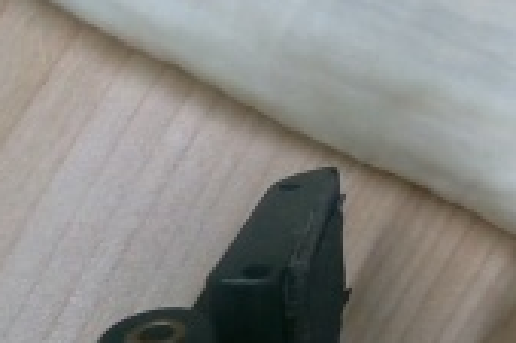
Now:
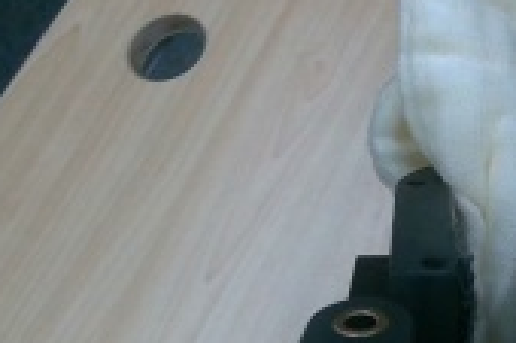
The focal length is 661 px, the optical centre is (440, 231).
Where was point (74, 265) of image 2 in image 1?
out of view
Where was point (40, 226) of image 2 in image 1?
out of view
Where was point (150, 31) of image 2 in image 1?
out of view
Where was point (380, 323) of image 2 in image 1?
on the gripper
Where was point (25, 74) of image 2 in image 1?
out of view
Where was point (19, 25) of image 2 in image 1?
out of view
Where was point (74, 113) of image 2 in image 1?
out of view
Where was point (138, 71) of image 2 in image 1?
out of view
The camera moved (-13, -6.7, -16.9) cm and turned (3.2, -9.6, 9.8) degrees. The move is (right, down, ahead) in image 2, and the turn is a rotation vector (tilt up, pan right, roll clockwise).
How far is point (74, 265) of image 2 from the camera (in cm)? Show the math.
Match in image 1: out of view, so can't triangulate
Estimated depth ≈ 35.0 cm
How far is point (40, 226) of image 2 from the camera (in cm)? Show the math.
Match in image 1: out of view, so can't triangulate
Estimated depth ≈ 36.2 cm
